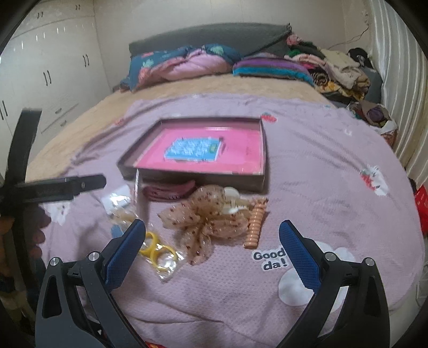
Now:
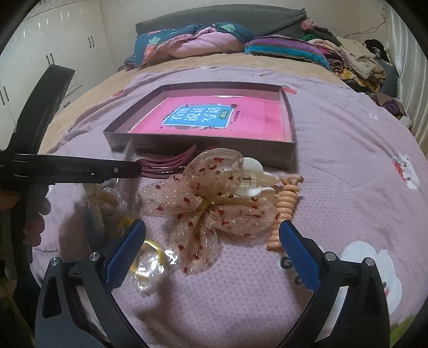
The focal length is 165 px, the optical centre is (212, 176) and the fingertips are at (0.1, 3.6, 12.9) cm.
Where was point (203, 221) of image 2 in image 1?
[201, 230]
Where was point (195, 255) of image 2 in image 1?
[197, 253]
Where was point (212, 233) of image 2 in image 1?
[207, 237]
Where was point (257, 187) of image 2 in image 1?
[235, 207]
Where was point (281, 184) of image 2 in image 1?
[254, 204]
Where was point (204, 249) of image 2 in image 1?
[202, 248]
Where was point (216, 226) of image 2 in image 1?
[209, 233]
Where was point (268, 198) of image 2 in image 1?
[244, 213]
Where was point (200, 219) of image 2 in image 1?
[199, 229]
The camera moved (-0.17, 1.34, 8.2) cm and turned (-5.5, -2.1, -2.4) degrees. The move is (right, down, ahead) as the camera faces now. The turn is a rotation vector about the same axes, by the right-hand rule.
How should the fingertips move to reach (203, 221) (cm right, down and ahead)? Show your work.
Match in image 1: (201, 230)
Lens distortion: small
Corrected for the turn = (201, 230) rotated by (5.5, 2.1, 2.4) degrees = (205, 213)
Shift in y = 213 - 221 = -8 px, too small to triangulate
Estimated depth: about 13.3 cm
Right of the camera = (x - centre x) * depth / focal length = (203 - 212) * 13.3 / 165 = -0.7 cm
Down from the camera = (y - centre y) * depth / focal length = (221 - 176) * 13.3 / 165 = 3.6 cm
Offset = (right, down, depth) - fingertips = (-0.7, 3.6, 13.3) - (0.1, 3.6, 12.9) = (-0.8, 0.0, 0.4) cm
Would the fingertips close on that exact spot? yes
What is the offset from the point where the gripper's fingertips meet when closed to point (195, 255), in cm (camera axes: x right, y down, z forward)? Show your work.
Match in image 1: (197, 253)
Lens distortion: too large to triangulate
Estimated depth: about 12.6 cm
Right of the camera: about -1.5 cm
Down from the camera: about 6.7 cm
Offset = (right, down, depth) - fingertips = (-1.5, 6.7, 12.6) - (0.1, 3.6, 12.9) = (-1.6, 3.1, -0.3) cm
Would the fingertips close on that exact spot? no
